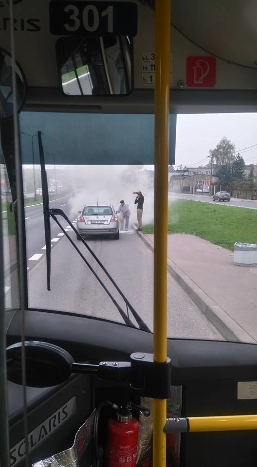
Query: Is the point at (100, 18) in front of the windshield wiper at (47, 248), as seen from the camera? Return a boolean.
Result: True
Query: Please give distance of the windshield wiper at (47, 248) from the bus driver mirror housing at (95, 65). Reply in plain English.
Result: I get 0.88 m.
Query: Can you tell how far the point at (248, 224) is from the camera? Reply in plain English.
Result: 2.37 m from the camera.
